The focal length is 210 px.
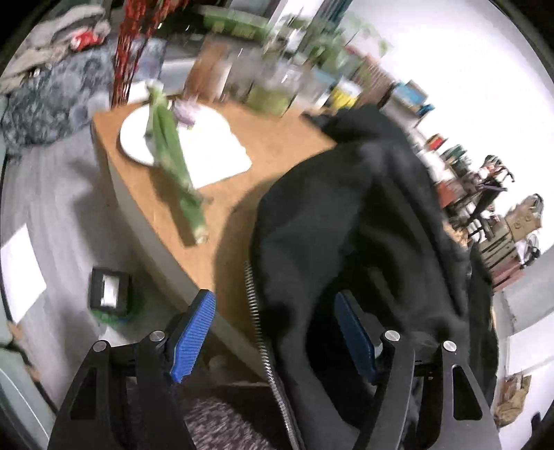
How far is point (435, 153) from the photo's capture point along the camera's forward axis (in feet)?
5.58

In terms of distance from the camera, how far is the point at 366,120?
42.9 cm

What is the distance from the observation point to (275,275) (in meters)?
0.15

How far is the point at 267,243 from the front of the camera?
16.3 cm

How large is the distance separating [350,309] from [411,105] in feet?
7.81

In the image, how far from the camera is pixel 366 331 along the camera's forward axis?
0.233 feet

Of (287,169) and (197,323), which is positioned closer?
(197,323)

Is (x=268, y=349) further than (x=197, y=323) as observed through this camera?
Yes

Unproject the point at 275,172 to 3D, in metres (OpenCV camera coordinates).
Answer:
(0.002, -0.081, 0.256)

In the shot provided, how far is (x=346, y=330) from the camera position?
86mm

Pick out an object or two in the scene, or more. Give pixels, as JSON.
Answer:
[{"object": "table", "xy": [277, 138]}, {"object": "black jacket", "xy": [363, 225]}, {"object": "small dark box", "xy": [108, 292]}, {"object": "blurred green stalk", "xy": [176, 166]}, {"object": "white plate", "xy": [133, 141]}]

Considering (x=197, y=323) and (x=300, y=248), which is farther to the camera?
(x=300, y=248)

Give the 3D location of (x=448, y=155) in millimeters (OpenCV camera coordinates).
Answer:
(1957, -919, 1654)

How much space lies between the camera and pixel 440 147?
1.67 m

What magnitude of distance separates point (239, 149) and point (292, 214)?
0.13 meters

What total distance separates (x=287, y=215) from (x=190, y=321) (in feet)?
0.39

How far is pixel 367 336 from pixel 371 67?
9.156 ft

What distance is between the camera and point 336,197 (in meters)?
0.18
